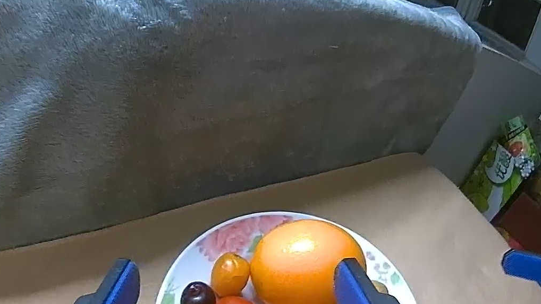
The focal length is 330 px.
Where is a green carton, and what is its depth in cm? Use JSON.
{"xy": [509, 164], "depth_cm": 53.6}
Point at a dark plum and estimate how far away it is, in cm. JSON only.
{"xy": [199, 300], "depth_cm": 17.4}
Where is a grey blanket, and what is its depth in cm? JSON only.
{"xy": [137, 79], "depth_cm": 15.8}
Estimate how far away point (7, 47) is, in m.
0.12
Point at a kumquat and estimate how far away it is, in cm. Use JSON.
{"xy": [229, 273], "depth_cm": 19.6}
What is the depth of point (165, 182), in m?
0.22
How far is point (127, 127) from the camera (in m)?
0.17
